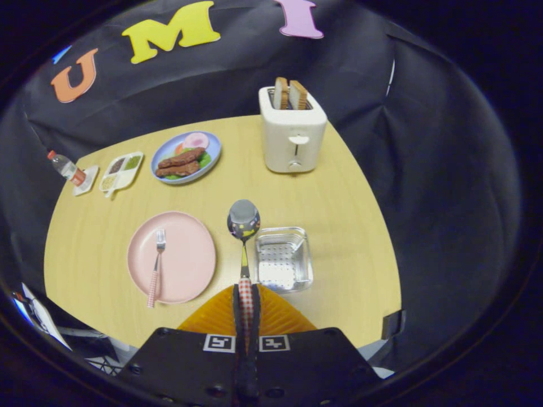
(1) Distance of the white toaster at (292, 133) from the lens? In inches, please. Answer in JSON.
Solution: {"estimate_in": 12.3}
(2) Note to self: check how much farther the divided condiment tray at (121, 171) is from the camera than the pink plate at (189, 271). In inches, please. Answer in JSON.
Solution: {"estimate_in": 4.7}
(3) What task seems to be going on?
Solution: The gripper seems to be moving a spoon-like utensil near a metal basket, perhaps to set the table.
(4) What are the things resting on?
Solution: They are on a light wooden table with dark cloth behind it.
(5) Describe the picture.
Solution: A gripper reaches over a light wooden table holding a toaster with bread, a plate of food, a pink plate with a fork, a metal basket, a divided dish and a small bottle, with colorful letters on dark cloth behind.
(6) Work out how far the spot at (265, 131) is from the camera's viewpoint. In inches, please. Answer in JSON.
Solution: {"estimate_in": 13.2}
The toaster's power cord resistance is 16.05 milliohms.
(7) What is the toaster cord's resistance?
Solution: 16.05 milliohms
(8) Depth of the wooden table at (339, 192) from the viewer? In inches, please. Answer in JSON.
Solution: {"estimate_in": 16.0}
